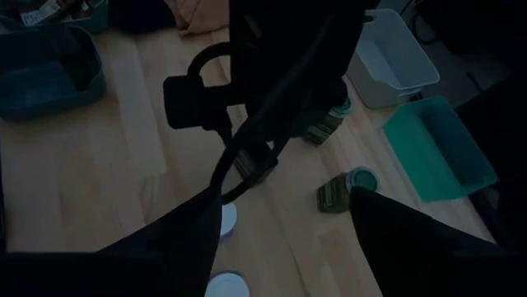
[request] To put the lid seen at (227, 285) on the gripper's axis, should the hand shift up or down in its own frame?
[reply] down
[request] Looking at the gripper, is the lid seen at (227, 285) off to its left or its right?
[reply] left
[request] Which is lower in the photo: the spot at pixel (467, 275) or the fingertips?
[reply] the spot at pixel (467, 275)
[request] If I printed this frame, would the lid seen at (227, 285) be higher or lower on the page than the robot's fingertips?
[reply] lower
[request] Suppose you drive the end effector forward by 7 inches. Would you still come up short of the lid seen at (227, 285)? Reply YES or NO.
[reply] NO
